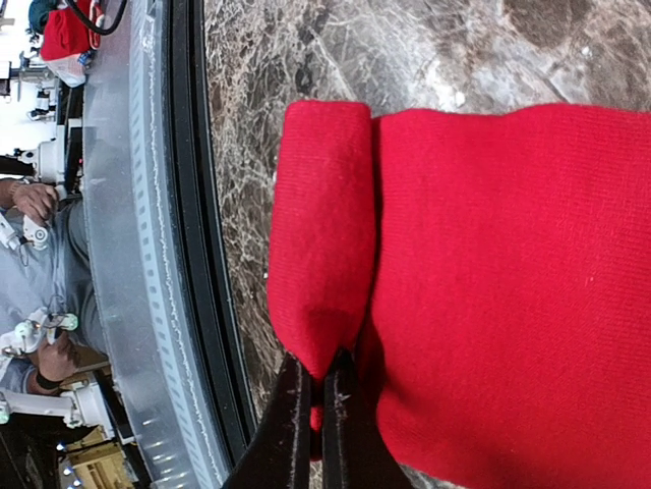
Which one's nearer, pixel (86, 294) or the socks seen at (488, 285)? socks seen at (488, 285)
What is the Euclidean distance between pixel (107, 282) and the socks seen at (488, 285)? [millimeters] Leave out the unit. 435
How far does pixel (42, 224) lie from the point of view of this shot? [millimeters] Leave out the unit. 667
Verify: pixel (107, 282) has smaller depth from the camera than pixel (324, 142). No
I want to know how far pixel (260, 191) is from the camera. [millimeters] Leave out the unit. 118
